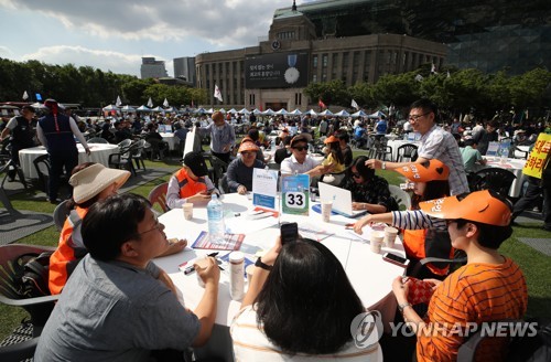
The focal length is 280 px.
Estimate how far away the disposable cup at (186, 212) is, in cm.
298.0
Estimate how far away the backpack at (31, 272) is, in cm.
208.8
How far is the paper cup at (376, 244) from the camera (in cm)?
229.3
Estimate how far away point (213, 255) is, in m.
1.987
